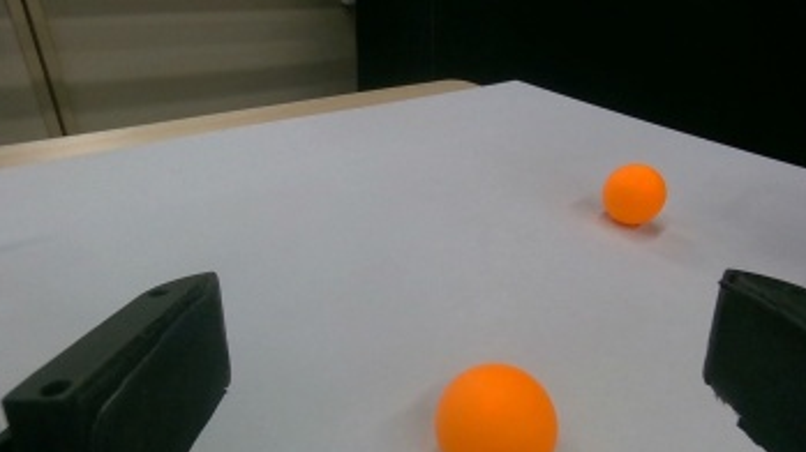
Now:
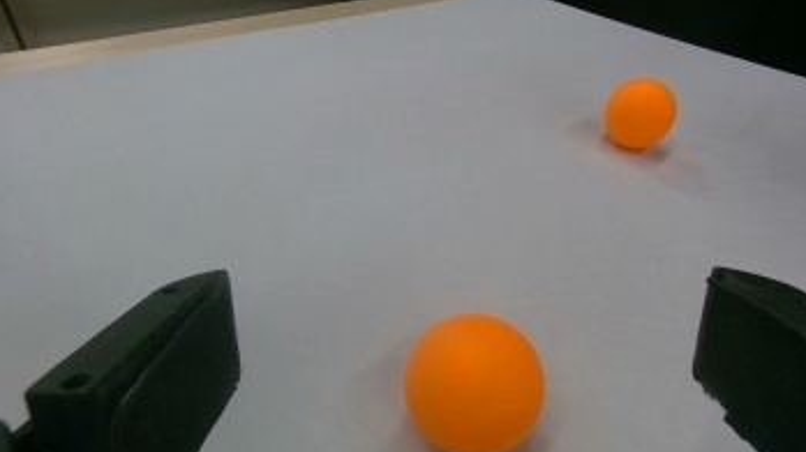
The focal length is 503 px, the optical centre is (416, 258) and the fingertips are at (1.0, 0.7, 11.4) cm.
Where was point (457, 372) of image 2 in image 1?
[482, 410]
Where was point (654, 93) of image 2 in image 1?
[647, 176]
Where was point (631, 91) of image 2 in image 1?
[626, 174]
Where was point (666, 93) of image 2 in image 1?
[657, 176]
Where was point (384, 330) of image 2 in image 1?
[411, 382]
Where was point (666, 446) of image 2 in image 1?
out of view
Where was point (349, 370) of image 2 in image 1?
[382, 416]
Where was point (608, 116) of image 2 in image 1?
[606, 196]
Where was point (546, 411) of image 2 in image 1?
[560, 450]
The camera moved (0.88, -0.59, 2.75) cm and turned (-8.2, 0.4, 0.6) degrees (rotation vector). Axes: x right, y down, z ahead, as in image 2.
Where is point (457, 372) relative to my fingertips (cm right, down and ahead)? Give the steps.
Match in image 1: (482, 410)
Lens distortion: small
With the camera's turn undone = (482, 410) rotated by (8.2, -0.4, -0.6) degrees = (478, 333)
Shift in y = 333 − 372 = -39 px
Pixels from centre = 333 − 258 = 75 px
Depth = (focal length × move down − pixels from centre × move ahead) / shift = (503 × (-0.59) − 75 × 2.75) / (-39) = (-296.77 − 206.25) / (-39) = -503.02 / (-39) = 12.9 cm
Right of the camera = (x − centre x) × depth / focal length = (457 − 416) × 12.9 / 503 = 1.1 cm
Down from the camera = (y − centre y) × depth / focal length = (372 − 258) × 12.9 / 503 = 2.9 cm
Offset = (right, down, depth) − fingertips = (1.1, 2.9, 12.9) − (1.0, 0.7, 11.4) = (0.1, 2.2, 1.5) cm
Between the fingers? no
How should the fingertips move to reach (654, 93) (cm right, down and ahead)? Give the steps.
Match in image 1: (647, 176)
Lens distortion: small
With the camera's turn undone = (647, 176) rotated by (8.2, -0.4, -0.6) degrees = (649, 98)
Shift in x = 649 − 654 = -5 px, too small to triangulate
Depth ≈ 28.1 cm
Right of the camera = (x − centre x) × depth / focal length = (654 − 416) × 28.1 / 503 = 13.3 cm
Down from the camera = (y − centre y) × depth / focal length = (93 − 258) × 28.1 / 503 = -9.2 cm
Offset = (right, down, depth) − fingertips = (13.3, -9.2, 28.1) − (1.0, 0.7, 11.4) = (12.3, -9.9, 16.7) cm
Between the fingers? no
